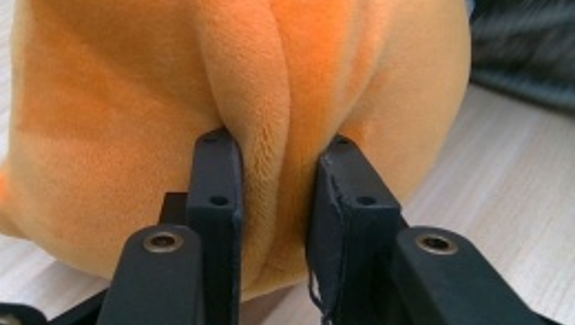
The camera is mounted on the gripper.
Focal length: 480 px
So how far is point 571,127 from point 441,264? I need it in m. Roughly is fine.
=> That's roughly 0.19 m.
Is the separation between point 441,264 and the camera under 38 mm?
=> no
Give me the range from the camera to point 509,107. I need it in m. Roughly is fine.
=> Around 0.23 m.
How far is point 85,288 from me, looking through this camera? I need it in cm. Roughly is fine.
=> I'd estimate 15 cm.
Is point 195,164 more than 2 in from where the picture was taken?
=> yes
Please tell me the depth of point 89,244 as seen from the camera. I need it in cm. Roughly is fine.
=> Close to 11 cm.
